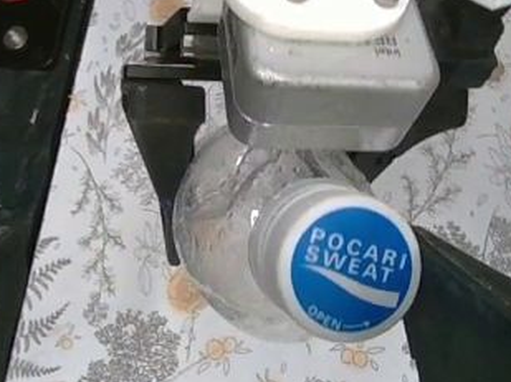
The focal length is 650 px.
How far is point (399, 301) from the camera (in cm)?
12.6
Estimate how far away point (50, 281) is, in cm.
45.4
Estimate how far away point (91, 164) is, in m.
0.475
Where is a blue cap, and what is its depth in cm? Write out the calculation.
Pixel: (349, 267)
Opposite edges: (262, 212), (408, 309)
Apparent span = sqrt((408 - 262)^2 + (309 - 212)^2) = 175 px
True span ≈ 3.5 cm
Depth = focal length * true span / apparent span = 650 * 3.5 / 175 = 13.0 cm
